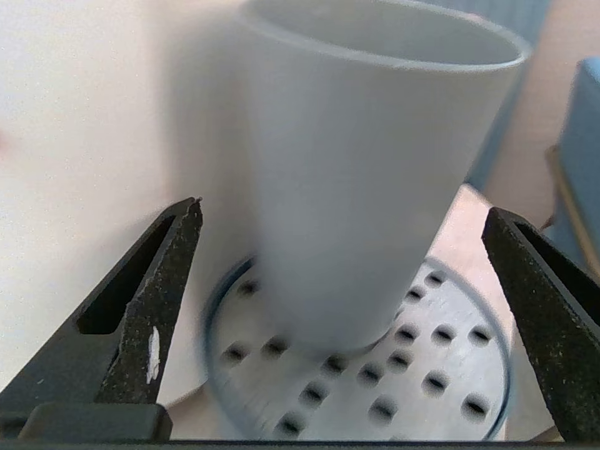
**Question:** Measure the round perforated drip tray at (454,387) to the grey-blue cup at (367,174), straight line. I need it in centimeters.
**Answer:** 9.3

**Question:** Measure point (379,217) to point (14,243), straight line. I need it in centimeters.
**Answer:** 11.3

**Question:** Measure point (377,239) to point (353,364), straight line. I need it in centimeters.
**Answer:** 6.2

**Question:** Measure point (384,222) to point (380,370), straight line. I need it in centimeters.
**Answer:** 6.8

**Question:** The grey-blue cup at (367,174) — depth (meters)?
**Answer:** 0.117

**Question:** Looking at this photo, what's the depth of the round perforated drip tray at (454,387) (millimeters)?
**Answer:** 152

